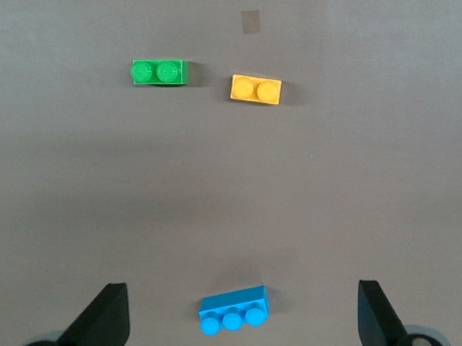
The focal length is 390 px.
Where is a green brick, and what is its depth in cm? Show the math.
Location: (147, 72)
Opposite edges: (130, 72), (187, 72)
Span in the image = 187 − 130 = 57 px
Real span ≈ 7.0 cm
Depth = focal length × real span ÷ span in the image = 390 × 7.0 ÷ 57 = 47.9 cm
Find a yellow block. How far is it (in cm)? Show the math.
Location: (252, 89)
Opposite edges: (232, 86), (280, 93)
Span in the image = √((280 − 232)² + (93 − 86)²) = 49 px
Real span ≈ 6.0 cm
Depth = focal length × real span ÷ span in the image = 390 × 6.0 ÷ 49 = 47.8 cm
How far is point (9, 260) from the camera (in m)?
0.57
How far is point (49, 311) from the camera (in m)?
0.58
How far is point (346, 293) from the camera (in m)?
0.58
